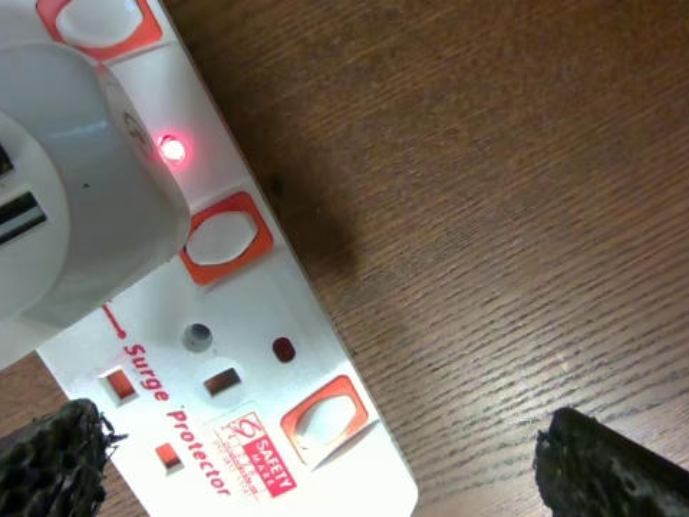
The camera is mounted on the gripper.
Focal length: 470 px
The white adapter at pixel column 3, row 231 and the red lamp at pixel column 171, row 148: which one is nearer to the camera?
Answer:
the white adapter
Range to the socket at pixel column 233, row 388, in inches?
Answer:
approximately 4.5 inches
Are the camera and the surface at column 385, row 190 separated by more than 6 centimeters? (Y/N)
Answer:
Y
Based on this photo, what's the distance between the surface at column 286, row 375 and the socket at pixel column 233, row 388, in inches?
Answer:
approximately 0.5 inches
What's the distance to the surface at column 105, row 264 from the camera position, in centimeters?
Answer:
approximately 8.0 centimeters
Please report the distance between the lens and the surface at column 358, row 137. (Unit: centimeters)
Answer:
approximately 13.5 centimeters
